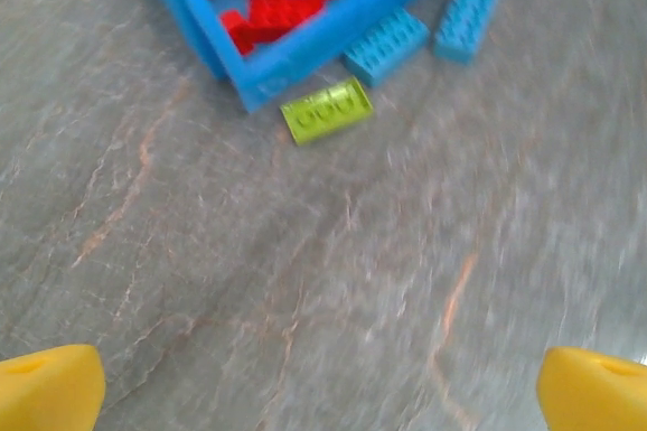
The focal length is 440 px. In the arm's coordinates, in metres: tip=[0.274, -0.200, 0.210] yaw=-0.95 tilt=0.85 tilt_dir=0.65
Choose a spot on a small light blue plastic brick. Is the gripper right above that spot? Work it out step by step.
Small light blue plastic brick: at (397, 37)
Going straight down, the gripper lands at: (335, 382)
Error right in the image ≈ 0.057 m
Error up in the image ≈ 0.251 m
Image right, in the arm's axes = (cos(yaw), sin(yaw)) = (cos(-0.95), sin(-0.95)) = (0.582, -0.813)
Image up, in the arm's axes = (-sin(yaw), cos(yaw)) = (0.813, 0.582)
Move = error right · image right + error up · image up = 0.057 · (0.582, -0.813) + 0.251 · (0.813, 0.582) = (0.237, 0.100) m
Target = tip + move = (0.274, -0.200) + (0.237, 0.100) = (0.511, -0.100) m
Distance to move = √(0.237² + 0.100²) = 0.257 m
Lined up (within 0.02 m)? 0.257 ≥ 0.02, so no
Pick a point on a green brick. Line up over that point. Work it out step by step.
Green brick: at (325, 112)
Going straight down, the gripper lands at: (335, 382)
Error right in the image ≈ -0.003 m
Error up in the image ≈ 0.194 m
Image right, in the arm's axes = (cos(yaw), sin(yaw)) = (cos(-0.95), sin(-0.95)) = (0.582, -0.813)
Image up, in the arm's axes = (-sin(yaw), cos(yaw)) = (0.813, 0.582)
Move = error right · image right + error up · image up = -0.003 · (0.582, -0.813) + 0.194 · (0.813, 0.582) = (0.156, 0.115) m
Target = tip + move = (0.274, -0.200) + (0.156, 0.115) = (0.430, -0.085) m
Distance to move = √(0.156² + 0.115²) = 0.194 m
Lined up already (within 0.02 m)? 0.194 ≥ 0.02, so no
